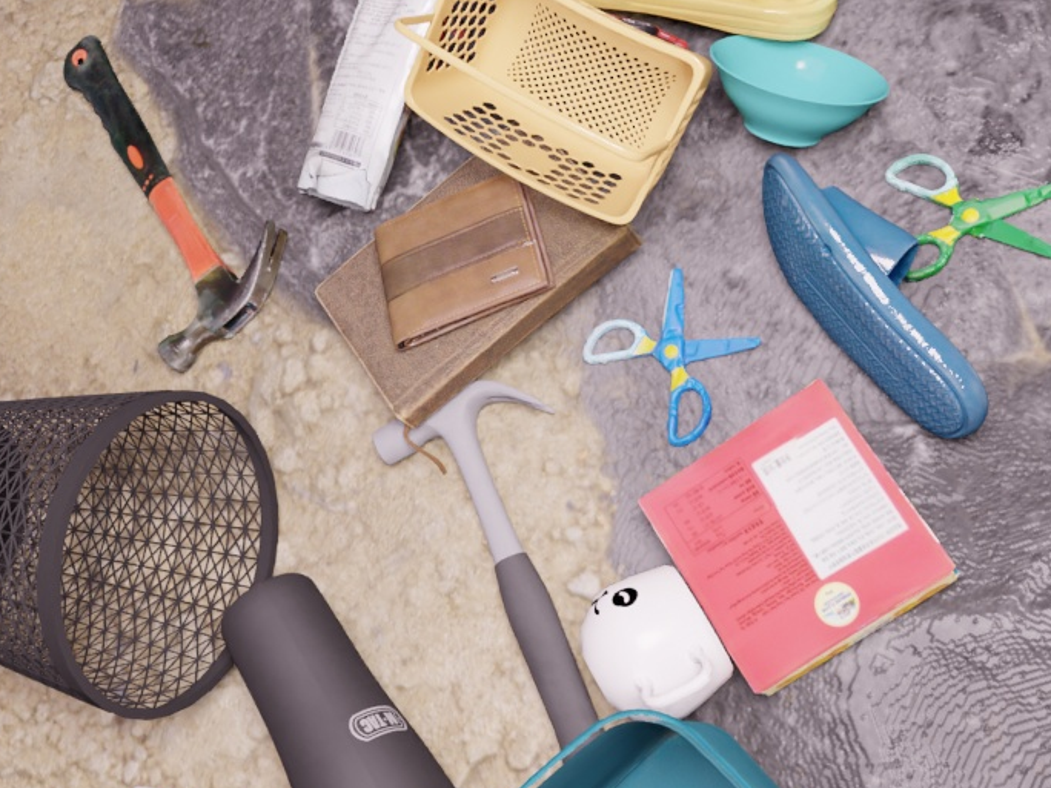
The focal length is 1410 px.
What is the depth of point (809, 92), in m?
0.936
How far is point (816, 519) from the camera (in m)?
0.863
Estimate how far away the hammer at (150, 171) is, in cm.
117.1
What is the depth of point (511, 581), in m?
0.928
